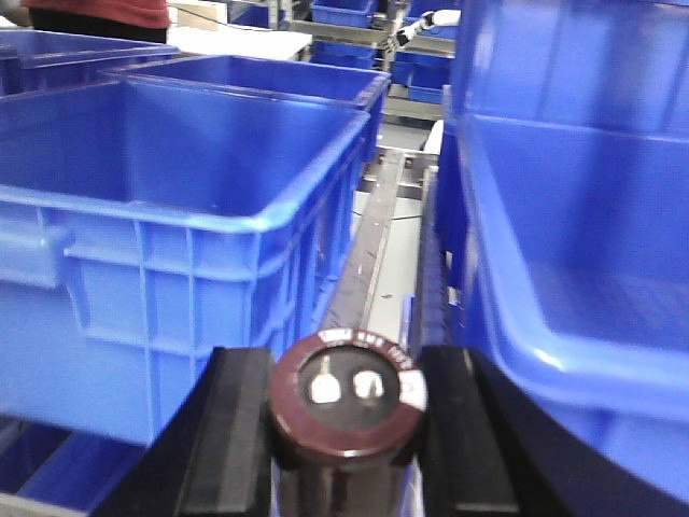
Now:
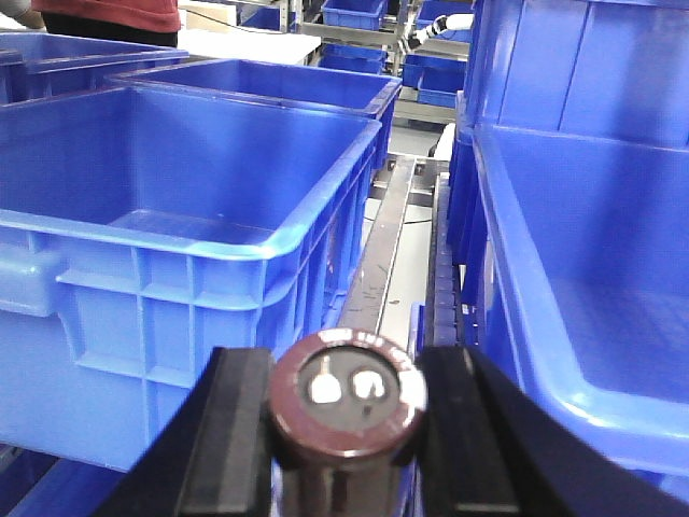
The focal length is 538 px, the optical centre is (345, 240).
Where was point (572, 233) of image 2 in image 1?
[553, 219]
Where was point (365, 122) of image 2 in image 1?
[353, 113]
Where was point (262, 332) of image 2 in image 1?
[256, 302]
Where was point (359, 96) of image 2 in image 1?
[347, 89]
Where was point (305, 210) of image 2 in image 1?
[295, 189]
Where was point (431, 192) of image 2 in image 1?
[420, 185]
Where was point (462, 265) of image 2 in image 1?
[448, 252]
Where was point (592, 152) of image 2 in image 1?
[572, 141]
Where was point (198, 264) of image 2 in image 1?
[197, 236]
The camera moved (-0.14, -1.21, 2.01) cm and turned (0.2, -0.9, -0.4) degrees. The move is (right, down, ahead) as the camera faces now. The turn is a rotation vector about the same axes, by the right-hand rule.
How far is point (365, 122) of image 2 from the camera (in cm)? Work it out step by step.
Same point in image 1: (353, 113)
Lens distortion: small
Corrected for the turn = (353, 113) rotated by (-0.2, 0.9, 0.4) degrees = (362, 115)
Shift in y = 115 - 122 = -7 px, too small to triangulate
Depth by eye ~ 61.2 cm
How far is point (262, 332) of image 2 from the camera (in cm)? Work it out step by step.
Same point in image 1: (256, 302)
Lens distortion: small
Corrected for the turn = (256, 302) rotated by (-0.2, 0.9, 0.4) degrees = (264, 303)
Shift in y = 303 - 332 = -29 px
Pixels from centre = 303 - 240 = 63 px
Depth = (focal length * move down - pixels from centre * move ahead) / shift = (538 * (-1.21) - 63 * 2.01) / (-29) = (-650.98 - 126.63) / (-29) = -777.61 / (-29) = 26.8 cm
